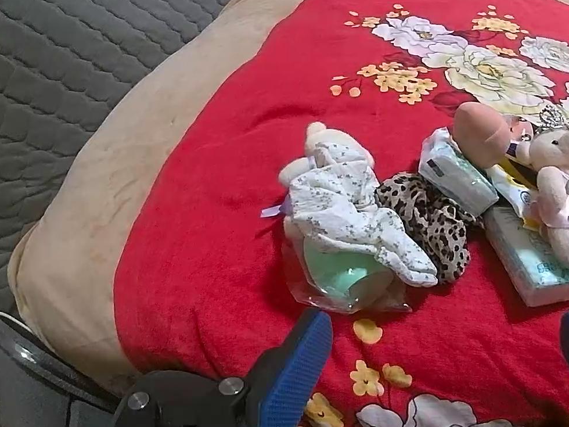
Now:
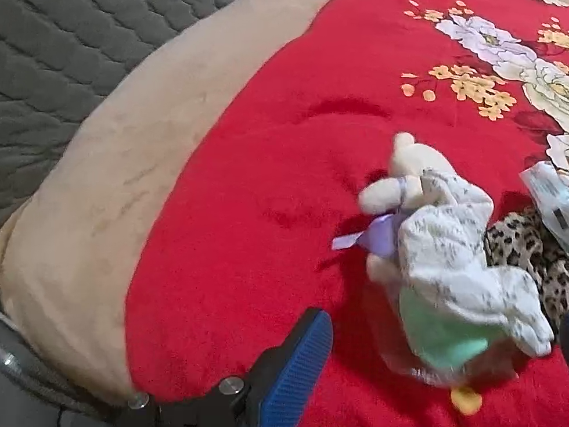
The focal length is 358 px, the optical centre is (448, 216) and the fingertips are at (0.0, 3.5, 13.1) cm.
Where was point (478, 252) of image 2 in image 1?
[357, 200]
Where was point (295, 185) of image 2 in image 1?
[240, 177]
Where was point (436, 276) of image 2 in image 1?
[310, 215]
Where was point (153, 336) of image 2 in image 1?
[135, 301]
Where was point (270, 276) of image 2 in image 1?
[220, 247]
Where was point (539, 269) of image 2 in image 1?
[426, 215]
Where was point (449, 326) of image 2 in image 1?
[333, 259]
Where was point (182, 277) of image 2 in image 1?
[155, 256]
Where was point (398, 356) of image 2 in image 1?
[303, 291]
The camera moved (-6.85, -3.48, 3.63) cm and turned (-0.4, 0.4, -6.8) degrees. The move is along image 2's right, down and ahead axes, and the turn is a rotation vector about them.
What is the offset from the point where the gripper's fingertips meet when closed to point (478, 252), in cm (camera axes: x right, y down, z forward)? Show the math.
Match in image 1: (357, 200)
Lens distortion: small
With the camera's turn undone = (357, 200) rotated by (0.4, -0.4, 6.8) degrees = (357, 187)
Disparity in x = 357 − 478 = -121 px
Pixels from centre = 357 − 448 = -91 px
Depth = (focal length × move right − pixels from centre × move ahead) / disparity = (358 × (-6.85) − (-91) × 3.63) / (-121) = (-2452.3 − (-330.33)) / (-121) = -2121.97 / (-121) = 17.5 cm
Right of the camera = (x − centre x) × depth / focal length = (478 − 448) × 17.5 / 358 = 1.5 cm
Down from the camera = (y − centre y) × depth / focal length = (252 − 216) × 17.5 / 358 = 1.8 cm
Offset = (right, down, depth) − fingertips = (1.5, 1.8, 17.5) − (0.0, 3.5, 13.1) = (1.5, -1.7, 4.4) cm
Would the fingertips close on that exact spot? no
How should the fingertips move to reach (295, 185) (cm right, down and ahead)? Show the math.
Match in image 1: (240, 177)
Lens distortion: too large to triangulate
Depth by eye ≈ 22.6 cm
Right of the camera ≈ -10.4 cm
Down from the camera ≈ -2.1 cm
Offset = (right, down, depth) − fingertips = (-10.4, -2.1, 22.6) − (0.0, 3.5, 13.1) = (-10.4, -5.6, 9.5) cm
Would the fingertips close on that exact spot? no
